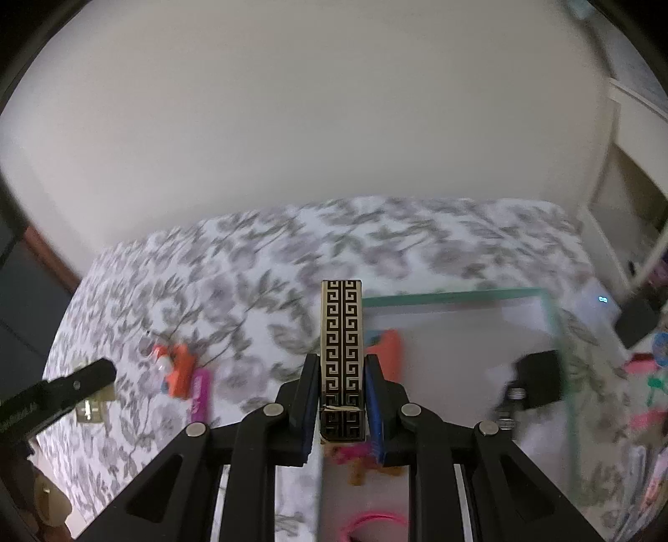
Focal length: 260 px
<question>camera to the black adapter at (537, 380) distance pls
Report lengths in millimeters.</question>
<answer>Around 169 mm.</answer>
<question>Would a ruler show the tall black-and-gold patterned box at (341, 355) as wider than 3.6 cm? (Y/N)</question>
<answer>N</answer>
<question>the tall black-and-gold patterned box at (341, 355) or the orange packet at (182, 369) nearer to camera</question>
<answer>That's the tall black-and-gold patterned box.</answer>
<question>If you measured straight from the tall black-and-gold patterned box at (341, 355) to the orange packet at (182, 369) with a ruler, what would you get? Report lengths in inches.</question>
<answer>About 10 in apart.</answer>
